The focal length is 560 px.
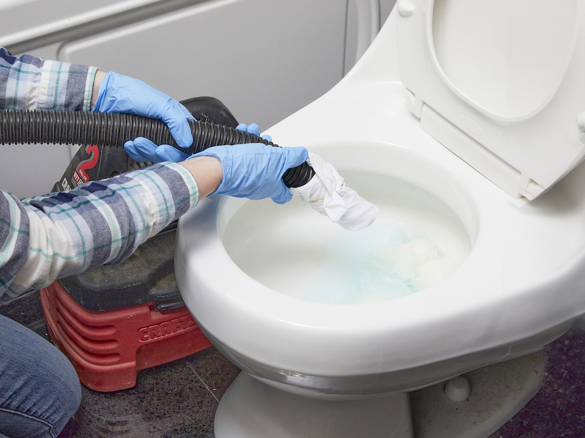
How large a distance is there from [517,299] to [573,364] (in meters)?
0.53

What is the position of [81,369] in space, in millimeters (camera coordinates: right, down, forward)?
(-369, 264, 994)

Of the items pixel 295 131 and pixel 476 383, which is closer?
pixel 295 131

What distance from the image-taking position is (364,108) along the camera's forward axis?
0.89 m

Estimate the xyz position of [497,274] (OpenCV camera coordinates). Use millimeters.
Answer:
(233, 63, 638)

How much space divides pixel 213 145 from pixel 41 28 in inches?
16.7

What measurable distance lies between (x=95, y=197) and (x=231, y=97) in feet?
2.26

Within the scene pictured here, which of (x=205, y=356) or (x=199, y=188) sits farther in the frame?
(x=205, y=356)

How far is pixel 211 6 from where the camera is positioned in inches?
42.4

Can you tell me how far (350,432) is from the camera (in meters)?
0.87

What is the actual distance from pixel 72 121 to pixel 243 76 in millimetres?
607

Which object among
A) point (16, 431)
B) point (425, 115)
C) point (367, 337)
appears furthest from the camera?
point (425, 115)

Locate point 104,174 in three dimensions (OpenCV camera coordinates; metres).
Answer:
(-0.29, -0.07, 0.88)

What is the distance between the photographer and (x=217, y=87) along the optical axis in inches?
47.0

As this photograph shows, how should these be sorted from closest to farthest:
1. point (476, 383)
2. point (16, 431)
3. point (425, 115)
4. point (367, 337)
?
point (367, 337), point (16, 431), point (425, 115), point (476, 383)

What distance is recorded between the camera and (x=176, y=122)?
0.70m

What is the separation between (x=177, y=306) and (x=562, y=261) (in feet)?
1.93

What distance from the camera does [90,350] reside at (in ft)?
3.13

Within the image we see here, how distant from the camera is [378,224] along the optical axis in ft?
3.06

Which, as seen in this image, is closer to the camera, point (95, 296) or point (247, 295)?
point (247, 295)

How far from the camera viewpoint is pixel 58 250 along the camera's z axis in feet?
1.85

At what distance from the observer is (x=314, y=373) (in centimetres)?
61

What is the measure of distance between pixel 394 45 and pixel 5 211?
0.65 m
